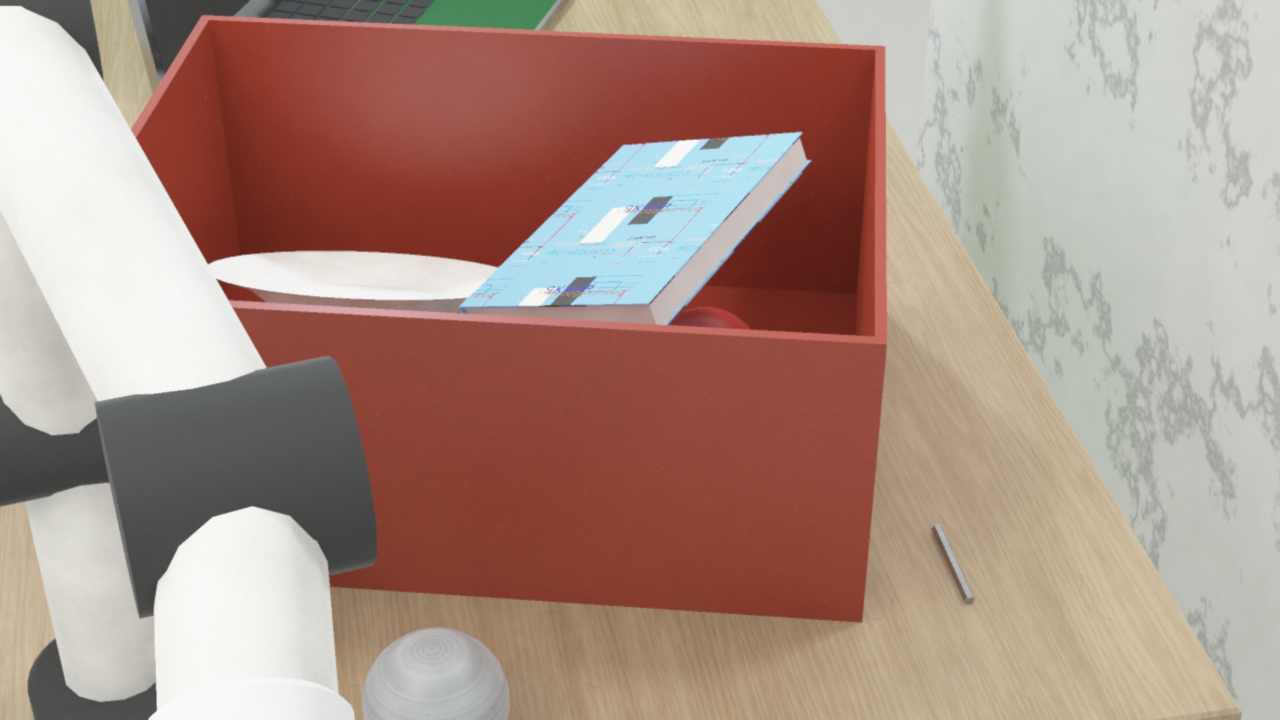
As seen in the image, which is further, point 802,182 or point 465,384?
point 802,182

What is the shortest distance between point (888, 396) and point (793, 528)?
0.208 metres

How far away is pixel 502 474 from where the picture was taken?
0.972m

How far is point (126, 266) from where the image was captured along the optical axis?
586mm

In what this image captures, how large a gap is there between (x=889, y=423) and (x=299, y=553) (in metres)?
0.638

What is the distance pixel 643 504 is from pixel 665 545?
0.090ft

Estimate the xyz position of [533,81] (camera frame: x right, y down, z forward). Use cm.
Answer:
(-6.3, -16.4, 117.9)

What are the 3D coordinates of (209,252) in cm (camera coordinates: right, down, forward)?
(-25.8, -6.4, 120.4)

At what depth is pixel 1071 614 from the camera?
101.0 centimetres

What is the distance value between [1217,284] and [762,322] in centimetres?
36.9

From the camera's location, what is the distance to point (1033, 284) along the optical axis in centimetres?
174.8

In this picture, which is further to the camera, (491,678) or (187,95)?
(187,95)

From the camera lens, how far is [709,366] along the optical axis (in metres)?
0.923

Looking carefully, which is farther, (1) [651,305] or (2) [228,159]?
(2) [228,159]

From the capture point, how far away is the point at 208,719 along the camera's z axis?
50.9 centimetres

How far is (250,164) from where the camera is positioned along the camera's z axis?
4.038 feet

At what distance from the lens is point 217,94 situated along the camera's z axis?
1.201 metres

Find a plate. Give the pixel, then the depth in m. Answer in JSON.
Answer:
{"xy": [356, 279], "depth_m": 1.159}
